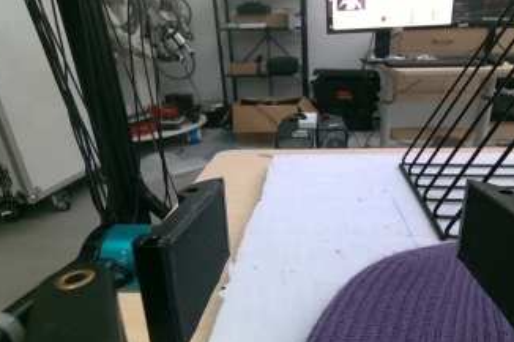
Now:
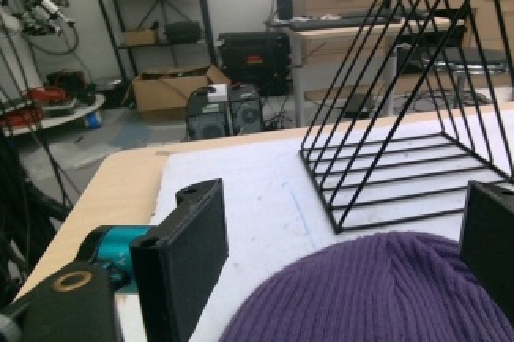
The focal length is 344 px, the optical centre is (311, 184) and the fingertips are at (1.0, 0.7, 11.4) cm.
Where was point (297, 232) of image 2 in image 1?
[399, 232]
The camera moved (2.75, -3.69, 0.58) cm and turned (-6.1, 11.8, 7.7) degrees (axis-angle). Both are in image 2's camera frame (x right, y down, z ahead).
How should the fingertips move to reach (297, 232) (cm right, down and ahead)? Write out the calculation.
Same point in image 1: (399, 232)
Lens distortion: small
With the camera's turn undone = (399, 232) rotated by (6.1, -11.8, -7.7) degrees = (329, 187)
Disparity in y = 187 - 232 = -45 px
Pixels from centre = 187 - 184 = 3 px
Depth = (focal length × move down - pixels from centre × move ahead) / disparity = (344 × (-3.69) - 3 × 0.58) / (-45) = (-1269.36 - 1.74) / (-45) = -1271.1 / (-45) = 28.2 cm
Right of the camera = (x - centre x) × depth / focal length = (297 - 311) × 28.2 / 344 = -1.1 cm
Down from the camera = (y - centre y) × depth / focal length = (232 - 184) × 28.2 / 344 = 3.9 cm
From the fingertips = (right, down, depth) - fingertips = (-1.1, 3.9, 28.2) - (1.0, 0.7, 11.4) = (-2.1, 3.2, 16.8) cm
Between the fingers? no
